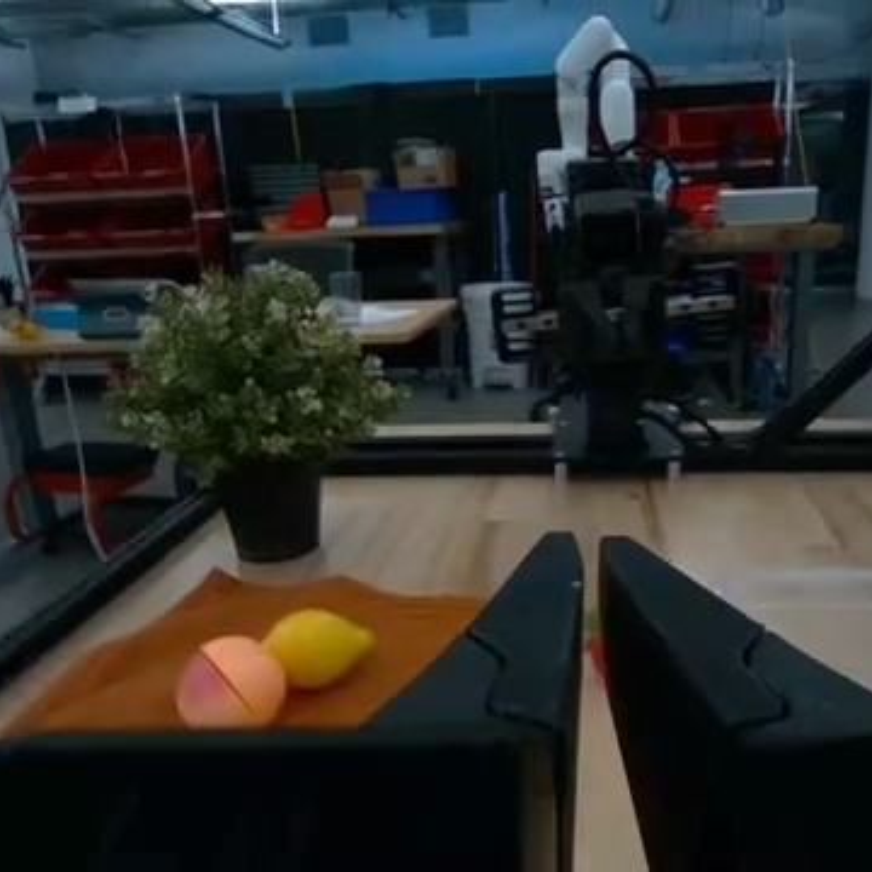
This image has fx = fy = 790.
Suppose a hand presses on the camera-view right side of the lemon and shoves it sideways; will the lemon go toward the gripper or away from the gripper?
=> away from the gripper
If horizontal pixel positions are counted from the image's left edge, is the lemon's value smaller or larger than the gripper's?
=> smaller
